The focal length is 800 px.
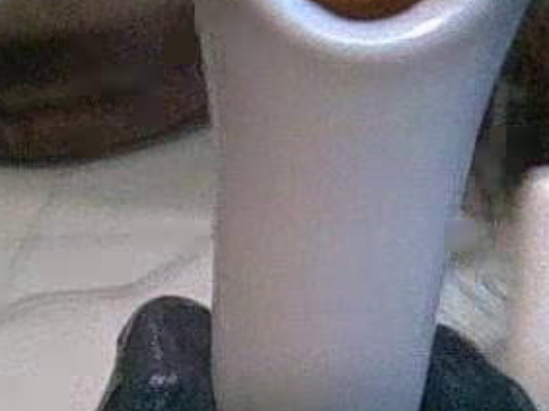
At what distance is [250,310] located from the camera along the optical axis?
0.226ft

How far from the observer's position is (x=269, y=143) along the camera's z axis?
2.50 inches

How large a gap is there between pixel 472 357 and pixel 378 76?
3.5cm

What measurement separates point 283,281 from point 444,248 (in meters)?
0.015

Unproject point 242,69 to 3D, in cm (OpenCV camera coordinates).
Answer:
(-0.3, -1.0, 6.3)

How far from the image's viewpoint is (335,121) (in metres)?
0.061

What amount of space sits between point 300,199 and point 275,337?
13 millimetres

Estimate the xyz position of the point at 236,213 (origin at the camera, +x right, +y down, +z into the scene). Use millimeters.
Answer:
(-3, 1, 68)

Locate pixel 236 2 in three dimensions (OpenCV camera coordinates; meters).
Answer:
(-0.003, -0.015, 0.061)

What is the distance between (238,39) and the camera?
62 millimetres

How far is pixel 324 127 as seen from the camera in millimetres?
62

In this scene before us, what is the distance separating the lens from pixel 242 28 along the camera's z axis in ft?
0.202

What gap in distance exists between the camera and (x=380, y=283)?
66 mm

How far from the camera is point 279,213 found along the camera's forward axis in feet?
0.213

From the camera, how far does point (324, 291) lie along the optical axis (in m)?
0.066

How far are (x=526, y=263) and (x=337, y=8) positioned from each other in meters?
0.126

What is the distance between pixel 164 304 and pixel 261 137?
0.035 metres
